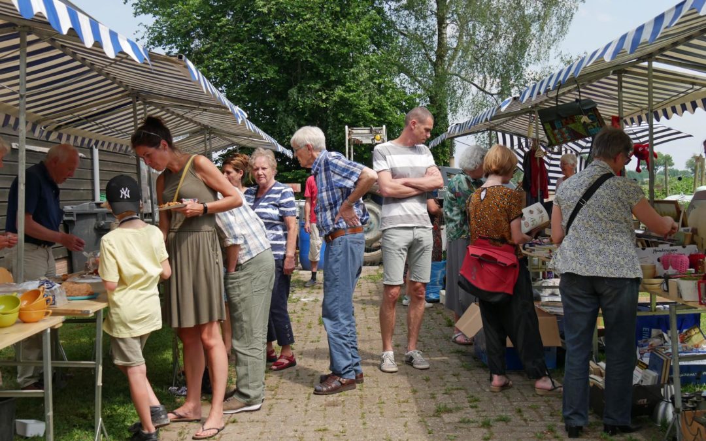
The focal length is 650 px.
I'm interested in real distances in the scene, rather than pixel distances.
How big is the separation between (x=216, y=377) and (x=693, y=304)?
112 inches

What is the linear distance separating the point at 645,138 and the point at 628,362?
20.8ft

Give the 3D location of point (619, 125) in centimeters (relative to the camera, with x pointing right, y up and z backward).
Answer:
(219, 79, -532)

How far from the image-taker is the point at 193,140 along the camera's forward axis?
10805mm

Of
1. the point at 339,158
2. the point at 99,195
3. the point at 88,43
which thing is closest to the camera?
the point at 88,43

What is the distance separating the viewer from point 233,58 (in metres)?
21.6

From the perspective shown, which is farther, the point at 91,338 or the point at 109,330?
the point at 91,338

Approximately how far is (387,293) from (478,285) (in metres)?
0.85

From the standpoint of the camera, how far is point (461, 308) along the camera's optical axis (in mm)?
6480

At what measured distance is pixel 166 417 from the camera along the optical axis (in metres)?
4.11

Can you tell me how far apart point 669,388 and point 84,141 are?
692 cm

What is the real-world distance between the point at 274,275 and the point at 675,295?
2539 millimetres

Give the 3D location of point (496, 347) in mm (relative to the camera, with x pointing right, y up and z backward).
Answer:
(1095, -973, -4930)

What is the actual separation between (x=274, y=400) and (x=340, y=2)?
20.8 metres

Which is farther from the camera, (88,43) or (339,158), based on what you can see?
(339,158)

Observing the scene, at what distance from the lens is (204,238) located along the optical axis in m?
4.02

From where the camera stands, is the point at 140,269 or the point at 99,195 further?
the point at 99,195

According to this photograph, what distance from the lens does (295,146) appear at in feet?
15.9

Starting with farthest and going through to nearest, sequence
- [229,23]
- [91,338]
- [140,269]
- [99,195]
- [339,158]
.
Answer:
[229,23]
[99,195]
[91,338]
[339,158]
[140,269]

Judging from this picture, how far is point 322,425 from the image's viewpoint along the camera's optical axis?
4.24m

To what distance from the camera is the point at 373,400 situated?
4.71 metres

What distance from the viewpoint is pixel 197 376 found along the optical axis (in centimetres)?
423

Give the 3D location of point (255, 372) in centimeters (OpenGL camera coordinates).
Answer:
(-66, -104, -441)
